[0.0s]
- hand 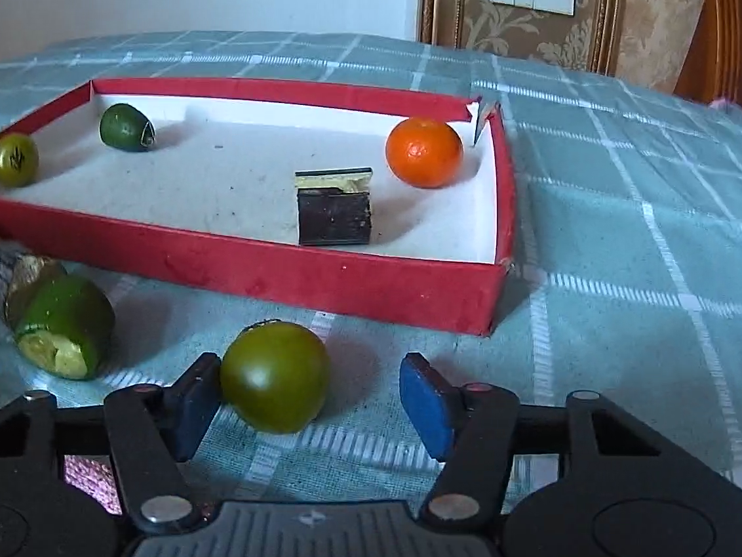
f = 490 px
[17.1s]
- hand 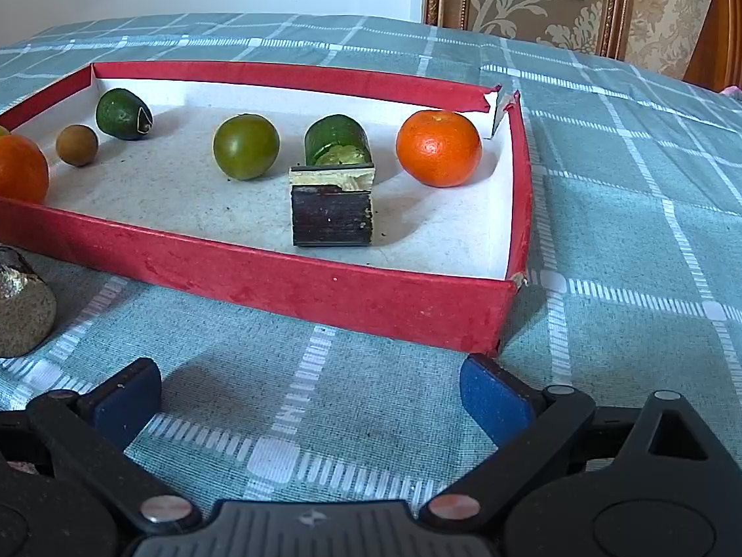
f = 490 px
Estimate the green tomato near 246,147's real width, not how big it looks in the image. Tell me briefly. 35 mm or so.
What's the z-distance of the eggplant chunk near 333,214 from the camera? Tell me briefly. 193 mm.
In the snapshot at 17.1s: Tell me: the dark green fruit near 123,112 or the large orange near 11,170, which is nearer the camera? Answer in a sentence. Pretty sure it's the large orange.
